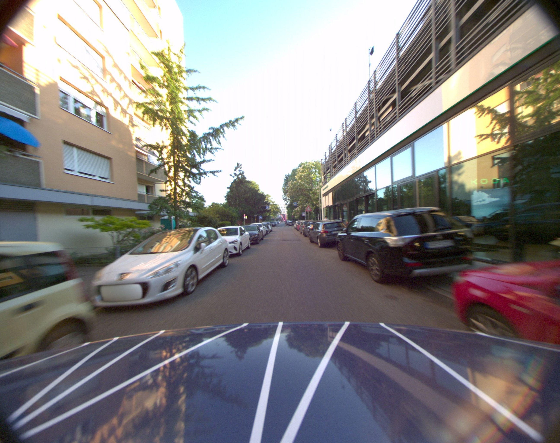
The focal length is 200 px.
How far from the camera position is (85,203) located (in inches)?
343

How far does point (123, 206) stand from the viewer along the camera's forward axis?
1077 cm

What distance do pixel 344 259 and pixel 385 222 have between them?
2.89 m

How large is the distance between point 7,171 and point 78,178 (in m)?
2.59

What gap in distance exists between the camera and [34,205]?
7.39 m

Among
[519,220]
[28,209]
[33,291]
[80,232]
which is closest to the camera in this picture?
[33,291]

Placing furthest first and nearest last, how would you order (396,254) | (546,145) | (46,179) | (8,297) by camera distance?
(546,145) → (46,179) → (396,254) → (8,297)

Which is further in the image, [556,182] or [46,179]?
[556,182]

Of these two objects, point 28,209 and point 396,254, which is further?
point 28,209

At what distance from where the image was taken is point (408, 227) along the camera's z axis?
18.4ft

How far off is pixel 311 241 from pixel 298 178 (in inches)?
927

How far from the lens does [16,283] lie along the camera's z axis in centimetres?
187

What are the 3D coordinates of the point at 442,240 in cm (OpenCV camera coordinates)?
(304, 32, 369)

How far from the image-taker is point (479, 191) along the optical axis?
80.9 feet

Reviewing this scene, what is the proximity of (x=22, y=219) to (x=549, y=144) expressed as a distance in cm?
2894

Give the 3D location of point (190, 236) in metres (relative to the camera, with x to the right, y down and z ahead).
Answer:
(-2.52, 0.37, 5.45)

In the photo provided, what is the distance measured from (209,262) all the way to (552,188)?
2293cm

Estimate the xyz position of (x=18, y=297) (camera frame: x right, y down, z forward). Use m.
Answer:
(-2.45, 0.69, 1.83)

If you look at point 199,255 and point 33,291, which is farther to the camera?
point 199,255

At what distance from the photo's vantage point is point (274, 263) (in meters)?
7.81

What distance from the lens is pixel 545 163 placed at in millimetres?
14403

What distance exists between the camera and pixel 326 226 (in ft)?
35.4

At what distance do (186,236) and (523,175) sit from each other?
2427 cm
